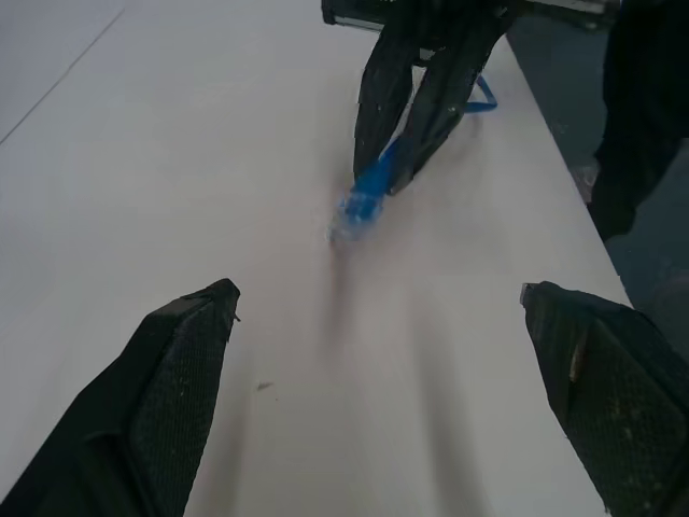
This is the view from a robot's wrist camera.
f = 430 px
**Question:** Please compare the spot at (610, 17) and the spot at (169, 407) and say which is nearer to the camera. Use a full sentence.
**Answer:** Between the spot at (610, 17) and the spot at (169, 407), the one that comes first in depth is the spot at (169, 407).

**Question:** Does the gap between the lens and the spot at (385, 143) exceed 110 millimetres?
**Answer:** yes

**Question:** Is the spot at (225, 339) less than 240 millimetres from the camera?
**Answer:** yes

**Question:** Depth estimate for the spot at (359, 425), please. (in millimetres) Use a full sentence.
**Answer:** The distance from the camera to the spot at (359, 425) is 163 millimetres.

**Question:** For this photo, is the spot at (292, 316) or the spot at (576, 326) closer to the camera? Use a full sentence.
**Answer:** Between the spot at (576, 326) and the spot at (292, 316), the nearer to the camera turns out to be the spot at (576, 326).

